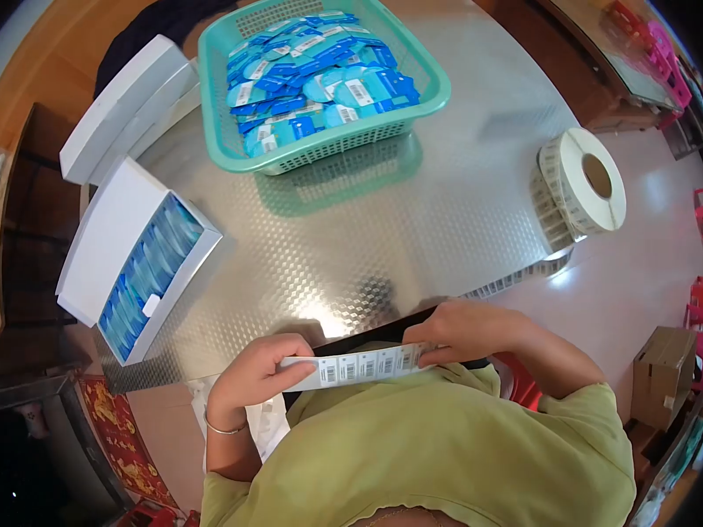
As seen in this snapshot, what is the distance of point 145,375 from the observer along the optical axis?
1.112 feet

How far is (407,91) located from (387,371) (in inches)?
14.14

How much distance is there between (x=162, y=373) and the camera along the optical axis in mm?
339

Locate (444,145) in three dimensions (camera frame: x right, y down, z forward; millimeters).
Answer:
(653, -819, 1669)

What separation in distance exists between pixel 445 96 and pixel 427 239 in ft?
5.584

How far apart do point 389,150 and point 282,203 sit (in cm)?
19.0

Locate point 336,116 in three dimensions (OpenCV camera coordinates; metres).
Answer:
(-0.016, -0.180, 0.296)

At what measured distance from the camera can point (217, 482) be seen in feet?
0.694

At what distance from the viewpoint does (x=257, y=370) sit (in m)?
0.246

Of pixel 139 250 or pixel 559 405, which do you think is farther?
pixel 139 250

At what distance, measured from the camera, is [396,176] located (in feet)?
1.434

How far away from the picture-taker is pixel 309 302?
242.35 inches

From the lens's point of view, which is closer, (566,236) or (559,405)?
(559,405)

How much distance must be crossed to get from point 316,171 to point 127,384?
51.7cm

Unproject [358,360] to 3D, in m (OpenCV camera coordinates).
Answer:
(0.008, 0.108, 0.286)

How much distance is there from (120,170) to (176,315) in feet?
0.799

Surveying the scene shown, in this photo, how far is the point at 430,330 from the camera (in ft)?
0.893

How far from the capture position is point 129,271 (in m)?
0.308

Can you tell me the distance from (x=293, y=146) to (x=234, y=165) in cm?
6.8

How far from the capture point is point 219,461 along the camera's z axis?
243 millimetres
